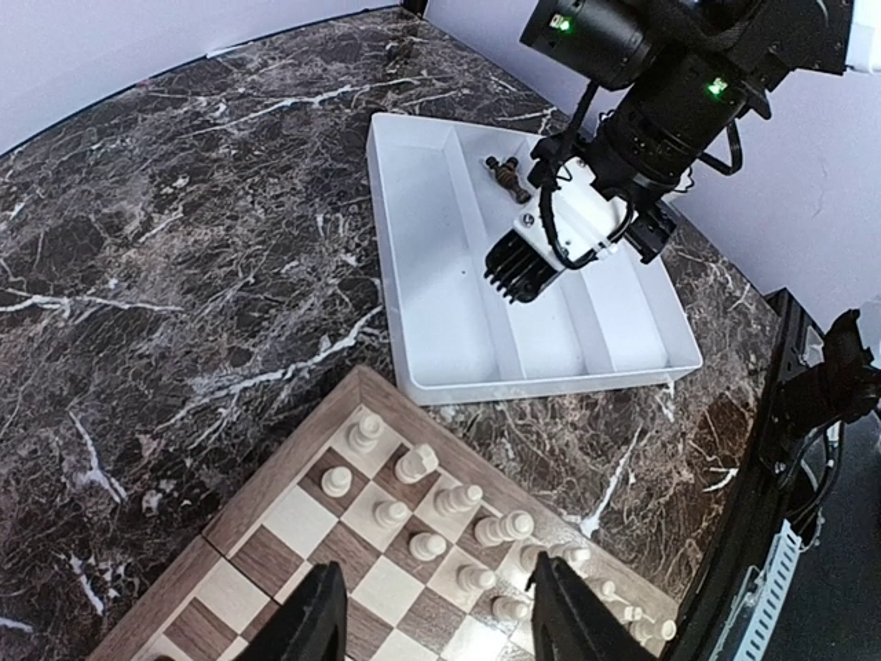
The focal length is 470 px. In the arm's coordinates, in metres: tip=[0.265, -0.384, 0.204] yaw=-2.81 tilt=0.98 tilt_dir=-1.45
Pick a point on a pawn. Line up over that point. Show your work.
Pawn: at (365, 433)
Where the gripper would land: (343, 581)
Offset right in the picture ~ 0.005 m
Offset up in the picture ~ 0.085 m
Picture right, in the arm's axes = (cos(yaw), sin(yaw)) = (cos(-2.81), sin(-2.81)) = (-0.946, -0.326)
Picture up, in the arm's axes = (-sin(yaw), cos(yaw)) = (0.326, -0.946)
Move = offset right * picture right + offset up * picture up = 0.005 * (-0.946, -0.326) + 0.085 * (0.326, -0.946) = (0.023, -0.082) m
New position = tip + move = (0.265, -0.384) + (0.023, -0.082) = (0.288, -0.466) m
Distance to move = sqrt(0.023**2 + (-0.082)**2) = 0.085 m
Lined up before the move (within 0.02 m)? 0.085 >= 0.02, so no
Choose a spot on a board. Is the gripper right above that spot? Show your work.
Board: at (280, 529)
Where the gripper would land: (343, 581)
Offset right in the picture ~ -0.038 m
Offset up in the picture ~ 0.027 m
Picture right, in the arm's axes = (cos(yaw), sin(yaw)) = (cos(-2.81), sin(-2.81)) = (-0.946, -0.326)
Picture up, in the arm's axes = (-sin(yaw), cos(yaw)) = (0.326, -0.946)
Move = offset right * picture right + offset up * picture up = -0.038 * (-0.946, -0.326) + 0.027 * (0.326, -0.946) = (0.045, -0.013) m
New position = tip + move = (0.265, -0.384) + (0.045, -0.013) = (0.310, -0.397) m
Distance to move = sqrt(0.045**2 + (-0.013)**2) = 0.047 m
Lined up (within 0.02 m)? 0.047 >= 0.02, so no
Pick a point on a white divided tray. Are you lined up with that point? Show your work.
White divided tray: at (607, 329)
Where the gripper would land: (343, 581)
Offset right in the picture ~ 0.214 m
Offset up in the picture ~ 0.200 m
Picture right, in the arm's axes = (cos(yaw), sin(yaw)) = (cos(-2.81), sin(-2.81)) = (-0.946, -0.326)
Picture up, in the arm's axes = (-sin(yaw), cos(yaw)) = (0.326, -0.946)
Move = offset right * picture right + offset up * picture up = 0.214 * (-0.946, -0.326) + 0.200 * (0.326, -0.946) = (-0.137, -0.259) m
New position = tip + move = (0.265, -0.384) + (-0.137, -0.259) = (0.128, -0.643) m
Distance to move = sqrt((-0.137)**2 + (-0.259)**2) = 0.293 m
Lined up (within 0.02 m)? 0.293 >= 0.02, so no
